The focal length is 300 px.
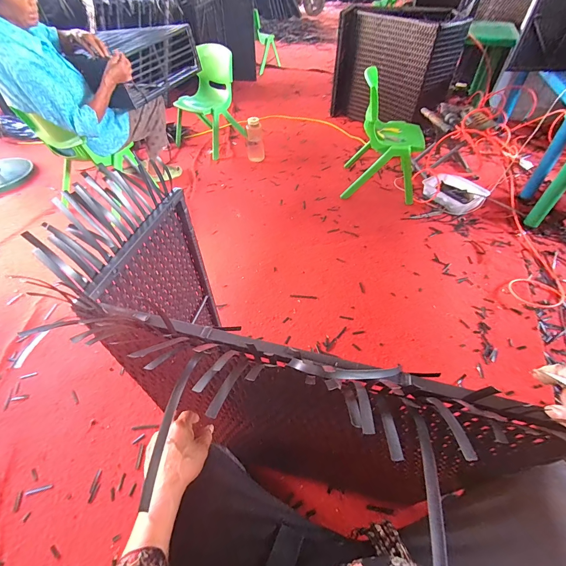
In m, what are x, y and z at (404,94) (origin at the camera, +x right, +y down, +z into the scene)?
(0.889, -1.382, 2.196)

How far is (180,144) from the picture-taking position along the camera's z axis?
7.145 feet

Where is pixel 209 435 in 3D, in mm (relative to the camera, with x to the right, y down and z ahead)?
(-110, 229, 449)

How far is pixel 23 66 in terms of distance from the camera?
1036mm

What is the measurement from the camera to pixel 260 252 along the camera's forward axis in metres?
1.37

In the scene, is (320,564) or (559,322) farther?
(559,322)

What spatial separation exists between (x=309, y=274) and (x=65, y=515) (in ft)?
3.46

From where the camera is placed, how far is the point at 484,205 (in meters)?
1.59

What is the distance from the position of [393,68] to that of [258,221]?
1.69 m

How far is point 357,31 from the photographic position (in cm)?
225.6

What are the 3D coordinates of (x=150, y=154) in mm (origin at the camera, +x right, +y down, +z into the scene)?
(-736, -714, 1668)

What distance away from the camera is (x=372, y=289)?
123.5 centimetres

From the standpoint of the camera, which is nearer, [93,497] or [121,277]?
[121,277]

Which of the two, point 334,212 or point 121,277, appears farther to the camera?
point 334,212

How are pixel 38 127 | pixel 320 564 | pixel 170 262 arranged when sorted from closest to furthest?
pixel 320 564 < pixel 170 262 < pixel 38 127

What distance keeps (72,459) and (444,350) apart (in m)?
1.19

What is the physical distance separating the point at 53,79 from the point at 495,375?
6.095 ft

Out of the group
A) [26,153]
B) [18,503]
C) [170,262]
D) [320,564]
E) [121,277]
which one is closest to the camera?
[320,564]

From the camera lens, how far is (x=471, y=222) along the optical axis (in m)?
1.56

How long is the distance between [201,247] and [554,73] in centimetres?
202.6

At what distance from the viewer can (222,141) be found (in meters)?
2.20

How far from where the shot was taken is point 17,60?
40.33 inches

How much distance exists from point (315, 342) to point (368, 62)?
234.7 cm
